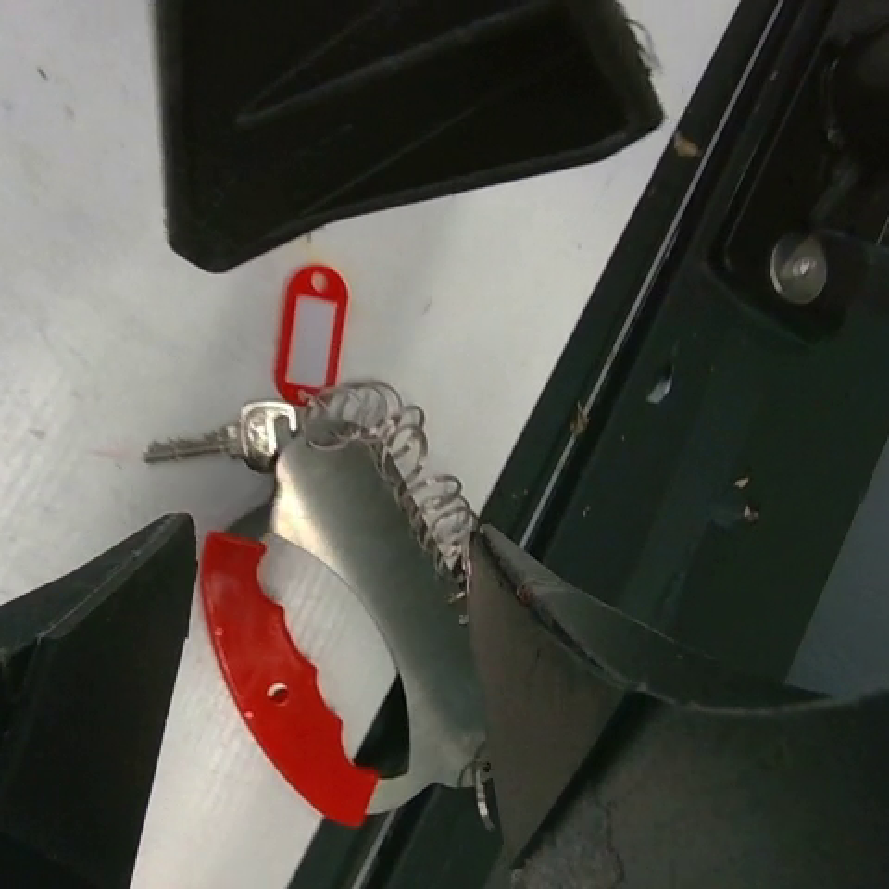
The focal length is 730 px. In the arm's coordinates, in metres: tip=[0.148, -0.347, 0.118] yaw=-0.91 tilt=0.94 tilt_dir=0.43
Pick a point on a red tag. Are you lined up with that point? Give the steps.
Red tag: at (312, 315)
Going straight down, the gripper lands at: (254, 507)
Offset right in the image: about 0.019 m
Offset up in the image: about 0.065 m
Image right, in the arm's axes = (cos(yaw), sin(yaw)) = (cos(-0.91), sin(-0.91)) = (0.614, -0.790)
Image up, in the arm's axes = (-sin(yaw), cos(yaw)) = (0.790, 0.614)
Move = offset right * image right + offset up * image up = 0.019 * (0.614, -0.790) + 0.065 * (0.790, 0.614) = (0.063, 0.025) m
New position = tip + move = (0.148, -0.347) + (0.063, 0.025) = (0.211, -0.322) m
Length of the move = sqrt(0.063^2 + 0.025^2) = 0.068 m
Lined up (within 0.02 m)? 0.068 >= 0.02, so no
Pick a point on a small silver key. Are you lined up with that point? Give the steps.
Small silver key: at (267, 425)
Going straight down, the gripper lands at: (254, 507)
Offset right in the image: about 0.004 m
Offset up in the image: about 0.028 m
Image right, in the arm's axes = (cos(yaw), sin(yaw)) = (cos(-0.91), sin(-0.91)) = (0.614, -0.790)
Image up, in the arm's axes = (-sin(yaw), cos(yaw)) = (0.790, 0.614)
Move = offset right * image right + offset up * image up = 0.004 * (0.614, -0.790) + 0.028 * (0.790, 0.614) = (0.025, 0.014) m
New position = tip + move = (0.148, -0.347) + (0.025, 0.014) = (0.173, -0.333) m
Length of the move = sqrt(0.025^2 + 0.014^2) = 0.029 m
Lined up (within 0.02 m)? 0.029 >= 0.02, so no
